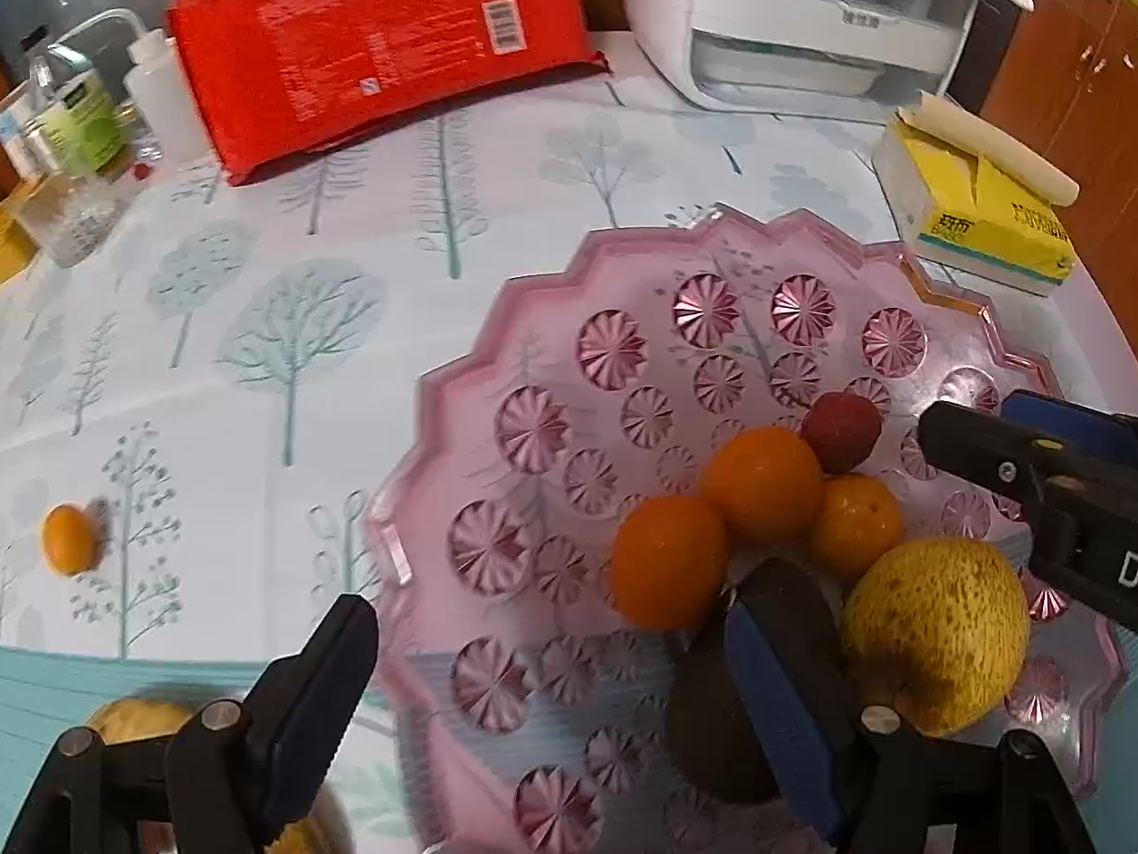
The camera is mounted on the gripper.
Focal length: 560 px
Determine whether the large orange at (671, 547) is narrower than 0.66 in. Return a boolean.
false

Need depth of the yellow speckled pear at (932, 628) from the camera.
12.4 cm

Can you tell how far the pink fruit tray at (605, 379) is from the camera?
20.0 cm

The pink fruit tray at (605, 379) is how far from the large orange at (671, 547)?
6.8 cm

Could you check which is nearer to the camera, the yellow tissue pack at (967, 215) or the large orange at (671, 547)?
the large orange

